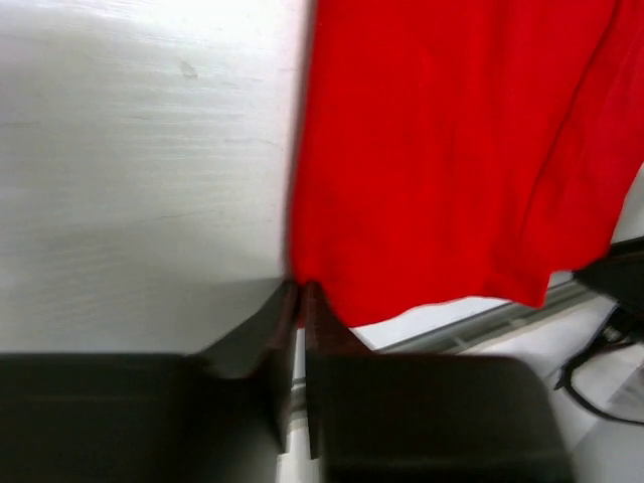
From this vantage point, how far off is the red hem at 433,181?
15.5 cm
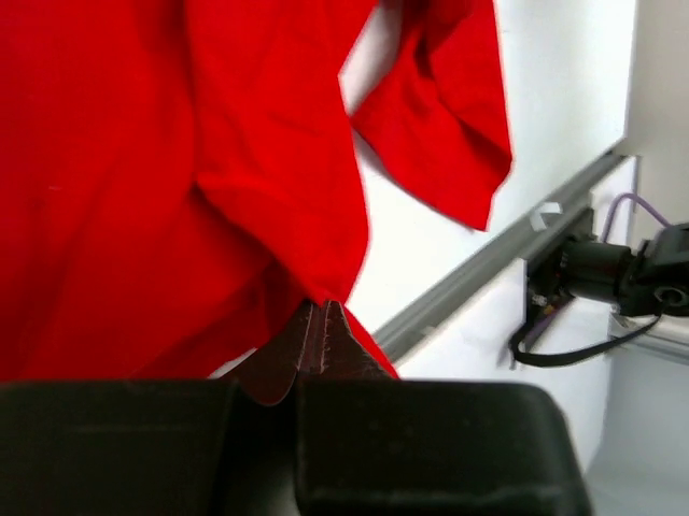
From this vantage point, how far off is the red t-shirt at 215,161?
16.0 cm
